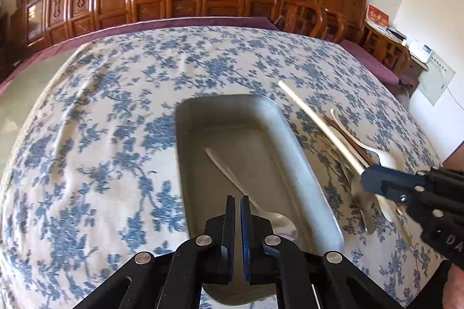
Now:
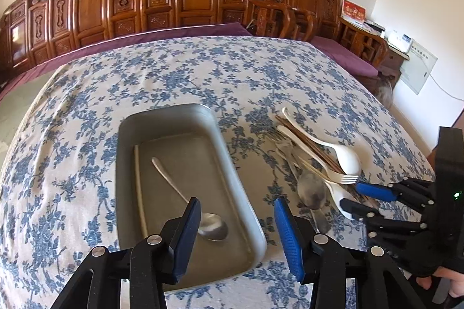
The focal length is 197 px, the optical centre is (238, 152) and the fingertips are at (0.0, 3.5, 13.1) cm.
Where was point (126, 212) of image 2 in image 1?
[187, 210]
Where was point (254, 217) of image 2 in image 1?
[332, 217]
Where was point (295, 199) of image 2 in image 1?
[348, 200]
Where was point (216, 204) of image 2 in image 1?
[277, 202]
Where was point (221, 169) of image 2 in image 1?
[281, 165]
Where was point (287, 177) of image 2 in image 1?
[340, 178]
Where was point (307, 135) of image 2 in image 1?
[352, 138]
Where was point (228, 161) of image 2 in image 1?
[299, 157]
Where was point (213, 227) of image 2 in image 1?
[290, 229]
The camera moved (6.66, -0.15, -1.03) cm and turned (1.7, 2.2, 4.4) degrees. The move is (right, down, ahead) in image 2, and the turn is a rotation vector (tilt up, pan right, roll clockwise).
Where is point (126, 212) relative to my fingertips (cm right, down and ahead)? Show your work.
Match in image 1: (187, 210)
Lens distortion: too large to triangulate
Estimated depth: about 16.8 cm
Right of the camera: about -11.2 cm
Down from the camera: about 6.0 cm
Offset = (right, down, depth) - fingertips = (-11.2, 6.0, 16.8) - (0.0, 3.5, 13.1) = (-11.2, 2.5, 3.7) cm
Is that point where the fingertips would close? no
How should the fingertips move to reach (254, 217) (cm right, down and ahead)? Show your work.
Match in image 1: (332, 217)
Lens distortion: too large to triangulate
Estimated depth: about 16.3 cm
Right of the camera: about 1.4 cm
Down from the camera: about 5.6 cm
Offset = (right, down, depth) - fingertips = (1.4, 5.6, 16.3) - (0.0, 3.5, 13.1) = (1.4, 2.1, 3.2) cm
Is that point where the fingertips would close? no
